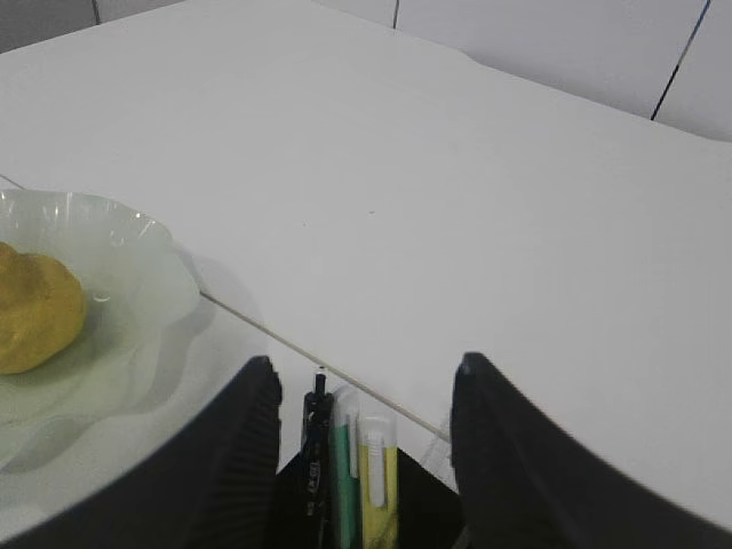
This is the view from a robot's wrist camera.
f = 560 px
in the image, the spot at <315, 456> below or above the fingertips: Below.
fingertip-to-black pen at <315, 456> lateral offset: Left: 1.7 cm.
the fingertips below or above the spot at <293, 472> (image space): Above.
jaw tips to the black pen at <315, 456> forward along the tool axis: 6.2 cm.
